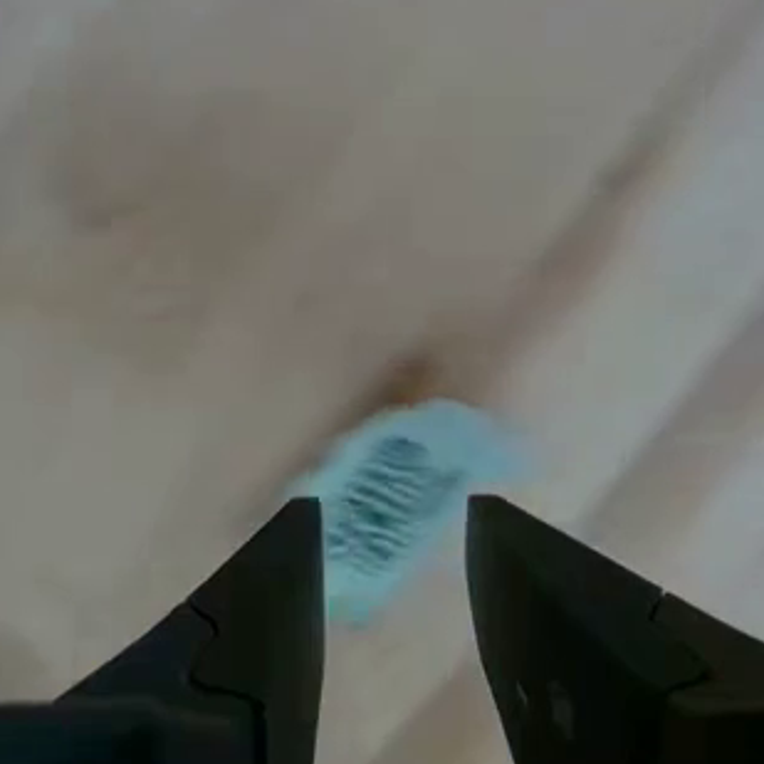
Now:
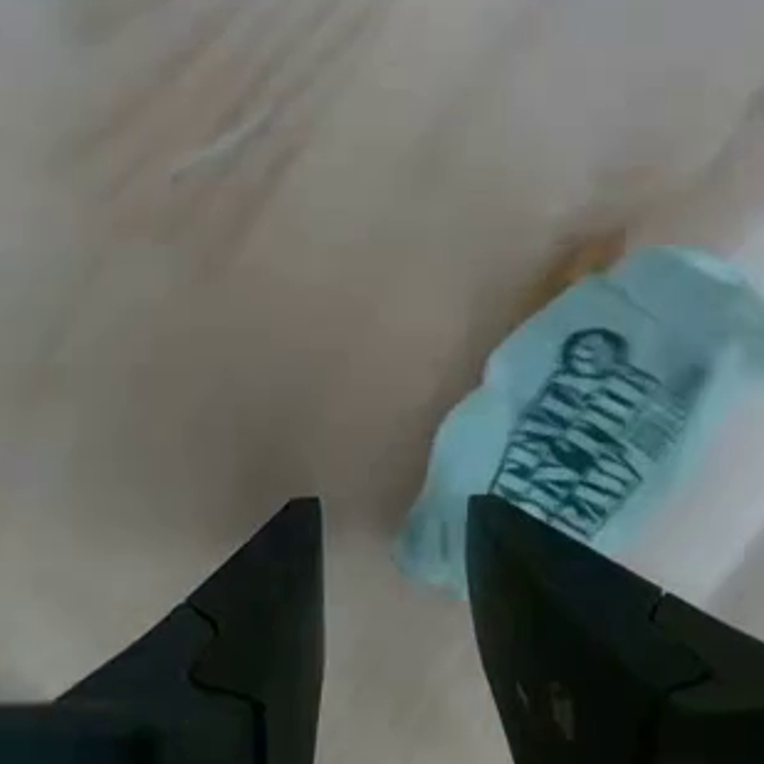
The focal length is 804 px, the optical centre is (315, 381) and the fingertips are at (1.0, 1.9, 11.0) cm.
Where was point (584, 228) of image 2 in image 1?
[406, 350]
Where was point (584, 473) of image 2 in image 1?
[384, 529]
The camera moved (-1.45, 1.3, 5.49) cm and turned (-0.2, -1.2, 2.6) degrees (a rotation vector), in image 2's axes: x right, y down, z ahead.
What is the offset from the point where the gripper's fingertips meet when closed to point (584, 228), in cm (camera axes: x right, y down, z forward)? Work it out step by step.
Match in image 1: (406, 350)
Lens distortion: small
Without the rotation = (406, 350) rotated by (0.2, 1.2, -2.6) degrees = (422, 343)
Parallax in x = 422 − 584 = -162 px
Pixels from centre = 422 − 315 = 107 px
Depth = (focal length × move right − pixels from centre × move ahead) / parallax = (804 × (-1.45) − 107 × 5.49) / (-162) = (-1165.8 − 587.43) / (-162) = -1753.23 / (-162) = 10.8 cm
Right of the camera = (x − centre x) × depth / focal length = (584 − 315) × 10.8 / 804 = 3.6 cm
Down from the camera = (y − centre y) × depth / focal length = (228 − 381) × 10.8 / 804 = -2.1 cm
Offset = (right, down, depth) − fingertips = (3.6, -2.1, 10.8) − (1.0, 1.9, 11.0) = (2.6, -4.0, -0.2) cm
Between the fingers? no
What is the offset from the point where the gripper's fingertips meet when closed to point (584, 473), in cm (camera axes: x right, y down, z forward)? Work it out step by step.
Match in image 1: (384, 529)
Lens distortion: small
Without the rotation = (384, 529) rotated by (0.2, 1.2, -2.6) degrees = (408, 523)
Parallax in x = 408 − 584 = -176 px
Pixels from centre = 408 − 315 = 93 px
Depth = (focal length × move right − pixels from centre × move ahead) / parallax = (804 × (-1.45) − 93 × 5.49) / (-176) = (-1165.8 − 510.57) / (-176) = -1676.37 / (-176) = 9.5 cm
Right of the camera = (x − centre x) × depth / focal length = (584 − 315) × 9.5 / 804 = 3.2 cm
Down from the camera = (y − centre y) × depth / focal length = (473 − 381) × 9.5 / 804 = 1.1 cm
Offset = (right, down, depth) − fingertips = (3.2, 1.1, 9.5) − (1.0, 1.9, 11.0) = (2.2, -0.8, -1.5) cm
Between the fingers? maybe
